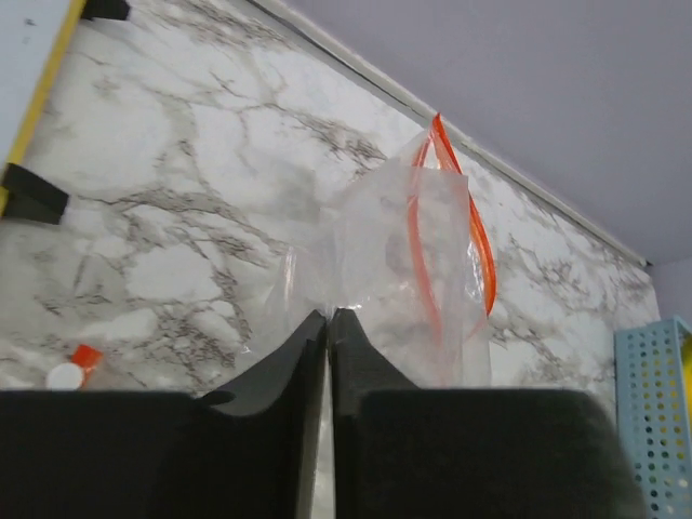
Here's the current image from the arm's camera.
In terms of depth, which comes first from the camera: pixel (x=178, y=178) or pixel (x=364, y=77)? pixel (x=178, y=178)
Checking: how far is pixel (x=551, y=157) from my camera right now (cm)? I'd say 57.4 cm.
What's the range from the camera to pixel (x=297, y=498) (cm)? Its depth is about 7.1 cm.
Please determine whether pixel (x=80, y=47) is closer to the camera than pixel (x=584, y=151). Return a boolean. true
